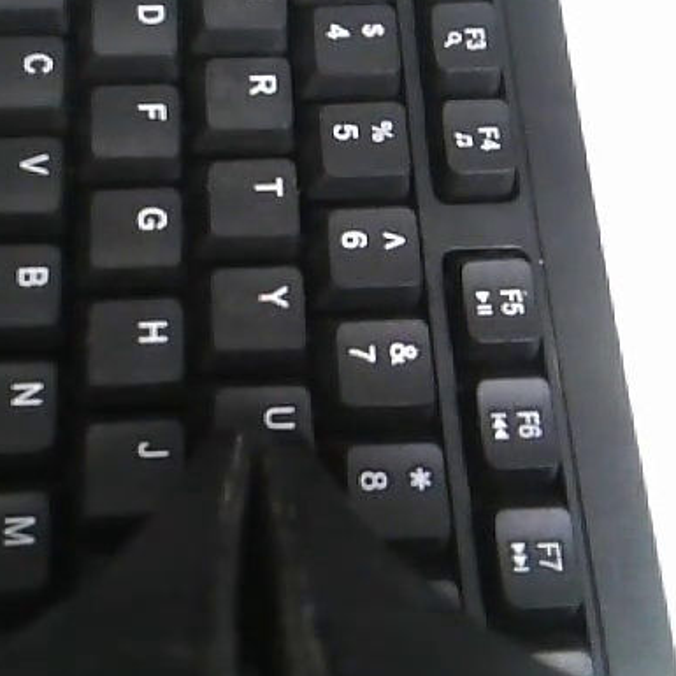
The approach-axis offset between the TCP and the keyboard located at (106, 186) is 1.5 inches.
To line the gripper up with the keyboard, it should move 0.9 inches left and 1.6 inches up.
